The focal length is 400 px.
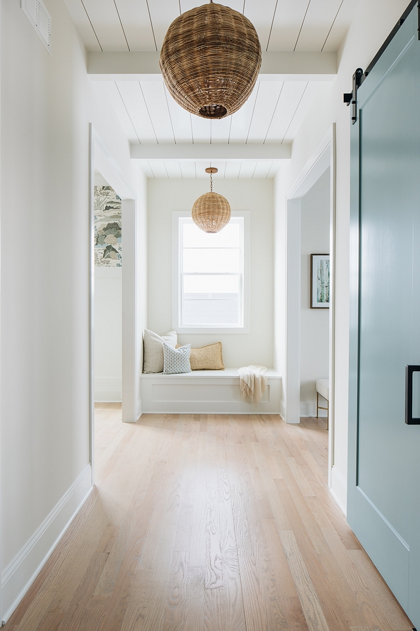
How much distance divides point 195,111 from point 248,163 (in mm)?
2915

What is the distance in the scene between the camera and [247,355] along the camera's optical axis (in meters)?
5.19

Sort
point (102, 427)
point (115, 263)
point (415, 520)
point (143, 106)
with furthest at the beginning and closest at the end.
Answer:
point (115, 263) > point (102, 427) > point (143, 106) > point (415, 520)

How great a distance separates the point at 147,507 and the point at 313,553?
98cm

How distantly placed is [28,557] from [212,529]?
91cm

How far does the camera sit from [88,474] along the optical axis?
8.44 ft

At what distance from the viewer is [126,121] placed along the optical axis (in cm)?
344

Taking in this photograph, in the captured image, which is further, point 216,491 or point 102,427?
point 102,427

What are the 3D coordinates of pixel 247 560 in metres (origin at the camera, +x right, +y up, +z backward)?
(0.18, -1.14, -1.88)

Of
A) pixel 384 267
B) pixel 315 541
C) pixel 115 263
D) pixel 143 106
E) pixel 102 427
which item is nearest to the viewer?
pixel 384 267

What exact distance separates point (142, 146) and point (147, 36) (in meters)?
1.65

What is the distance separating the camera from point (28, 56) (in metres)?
1.74

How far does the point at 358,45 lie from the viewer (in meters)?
2.16

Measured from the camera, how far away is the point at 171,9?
83.9 inches

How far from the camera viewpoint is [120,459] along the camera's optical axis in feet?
10.5

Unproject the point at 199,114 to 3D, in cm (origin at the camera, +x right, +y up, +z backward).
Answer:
(-4, 85, -172)

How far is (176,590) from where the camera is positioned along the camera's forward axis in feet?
5.50

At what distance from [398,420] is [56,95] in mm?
2207

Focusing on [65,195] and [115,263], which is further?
[115,263]

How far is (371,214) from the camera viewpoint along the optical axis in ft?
6.18

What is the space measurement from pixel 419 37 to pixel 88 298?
211 cm

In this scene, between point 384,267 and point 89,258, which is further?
point 89,258

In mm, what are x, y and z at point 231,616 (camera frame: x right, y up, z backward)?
(81, -1142, -1540)
